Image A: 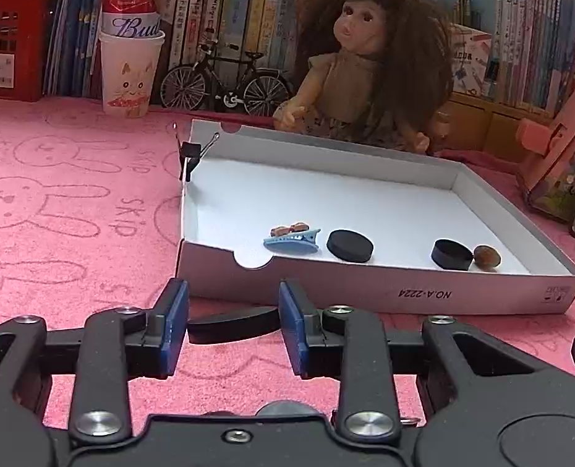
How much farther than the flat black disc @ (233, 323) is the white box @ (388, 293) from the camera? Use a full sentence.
Depth-wise, the white box @ (388, 293) exceeds the flat black disc @ (233, 323) by 11.6cm.
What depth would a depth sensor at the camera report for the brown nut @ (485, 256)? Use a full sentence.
In camera coordinates, the brown nut @ (485, 256) has a depth of 35.5cm.
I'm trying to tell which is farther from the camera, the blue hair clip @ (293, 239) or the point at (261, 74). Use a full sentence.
Between the blue hair clip @ (293, 239) and the point at (261, 74), the greater distance from the camera belongs to the point at (261, 74).
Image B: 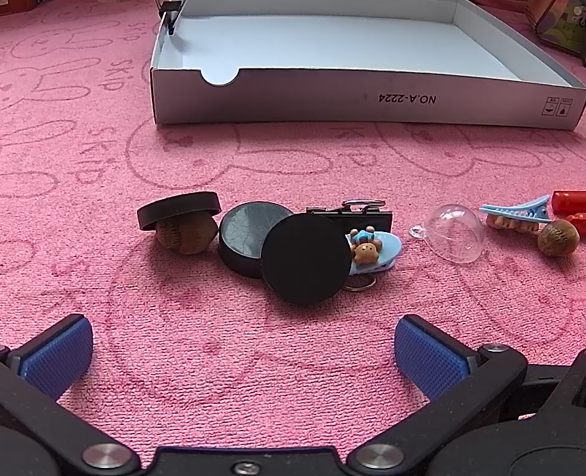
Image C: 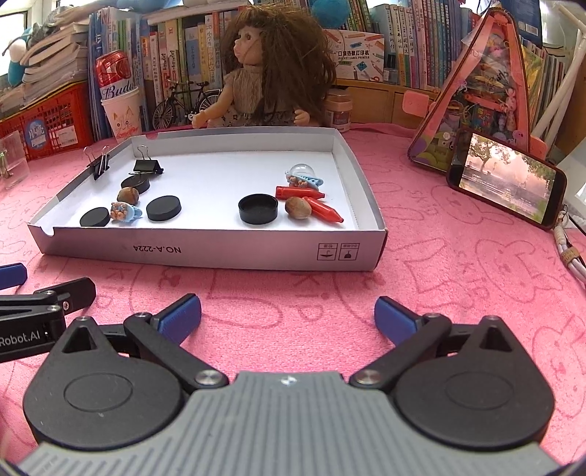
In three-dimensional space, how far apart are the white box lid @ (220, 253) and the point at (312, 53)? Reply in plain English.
Straight-line distance, the white box lid @ (220, 253) to the point at (312, 53): 31.2cm.
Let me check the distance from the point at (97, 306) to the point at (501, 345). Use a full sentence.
The distance of the point at (97, 306) from the point at (501, 345) is about 21.7cm.
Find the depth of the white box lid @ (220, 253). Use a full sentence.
Relative to the camera, the white box lid @ (220, 253) sits at a depth of 17.2cm.
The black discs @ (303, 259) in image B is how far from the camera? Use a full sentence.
The range from the camera to the black discs @ (303, 259) in image B is 16.8cm.
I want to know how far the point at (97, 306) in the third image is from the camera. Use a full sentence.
The image puts the point at (97, 306) in the third image at a depth of 14.8cm.
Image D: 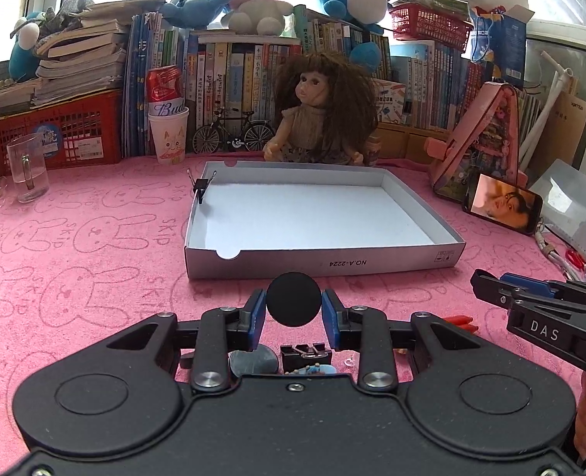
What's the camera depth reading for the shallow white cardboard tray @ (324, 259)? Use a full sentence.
The shallow white cardboard tray @ (324, 259) is at a depth of 26.0cm.
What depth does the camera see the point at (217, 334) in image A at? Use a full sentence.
The point at (217, 334) in image A sits 15.2cm from the camera.
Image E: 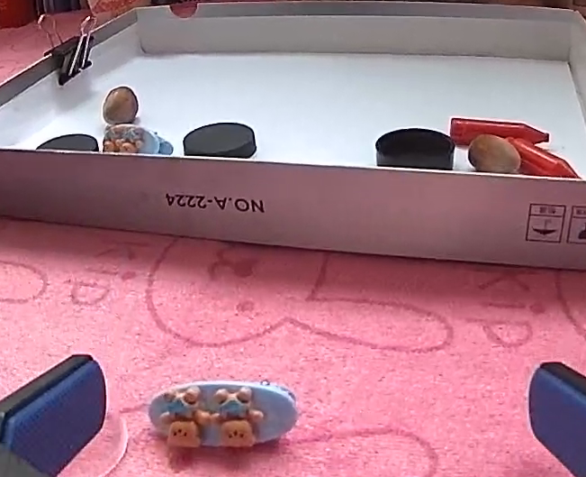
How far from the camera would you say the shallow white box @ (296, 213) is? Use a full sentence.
The distance from the camera to the shallow white box @ (296, 213) is 23.2cm.
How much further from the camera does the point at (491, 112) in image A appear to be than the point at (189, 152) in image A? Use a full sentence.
The front-to-back separation from the point at (189, 152) in image A back to the point at (491, 112) in image A is 29.5cm.
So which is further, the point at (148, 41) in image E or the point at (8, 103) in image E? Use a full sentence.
When the point at (148, 41) in image E and the point at (8, 103) in image E are compared by camera distance, the farther is the point at (148, 41) in image E.
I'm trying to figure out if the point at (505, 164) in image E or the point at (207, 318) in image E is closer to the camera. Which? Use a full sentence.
Comparing how far the point at (505, 164) in image E and the point at (207, 318) in image E are from the camera, the nearer is the point at (207, 318) in image E.
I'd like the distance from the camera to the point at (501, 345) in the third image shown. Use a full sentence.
The point at (501, 345) in the third image shown sits 6.2cm from the camera.
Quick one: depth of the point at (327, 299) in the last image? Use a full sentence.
Measured from the camera, the point at (327, 299) in the last image is 21.9cm away.
